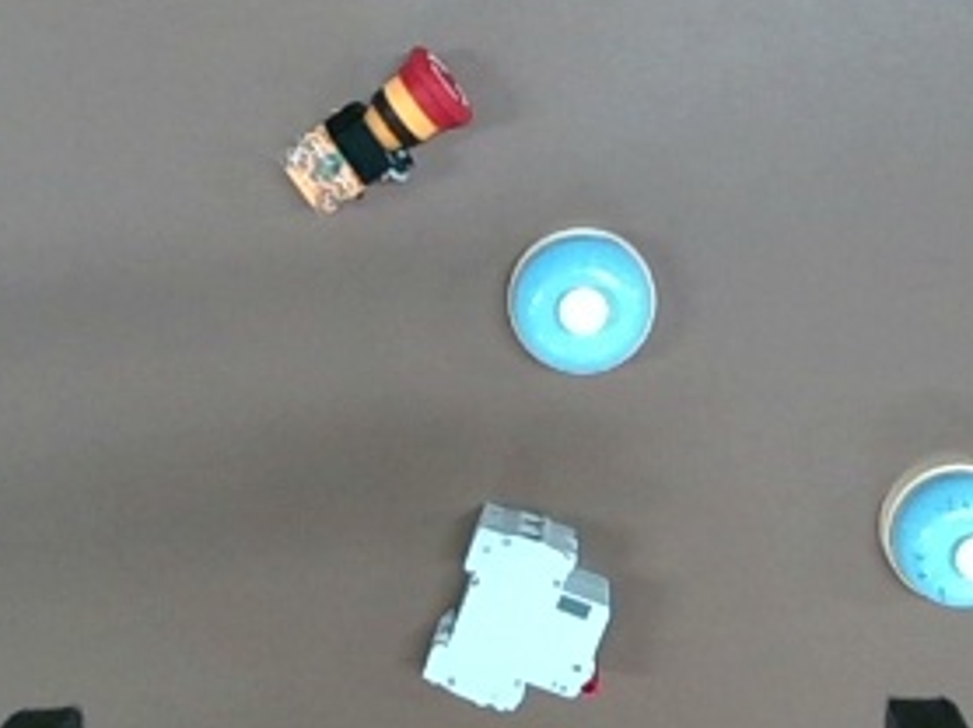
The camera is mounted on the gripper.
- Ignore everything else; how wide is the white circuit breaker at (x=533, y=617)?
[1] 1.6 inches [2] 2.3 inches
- 2
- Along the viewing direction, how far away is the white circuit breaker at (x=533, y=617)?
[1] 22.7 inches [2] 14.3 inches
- 1
